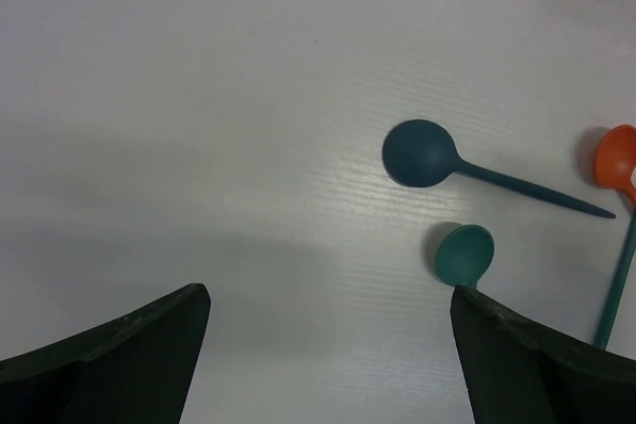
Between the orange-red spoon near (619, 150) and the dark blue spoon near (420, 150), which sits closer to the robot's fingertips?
dark blue spoon
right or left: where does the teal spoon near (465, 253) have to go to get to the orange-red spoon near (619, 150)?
right
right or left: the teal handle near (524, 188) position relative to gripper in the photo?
right
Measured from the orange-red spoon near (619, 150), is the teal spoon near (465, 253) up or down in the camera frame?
down
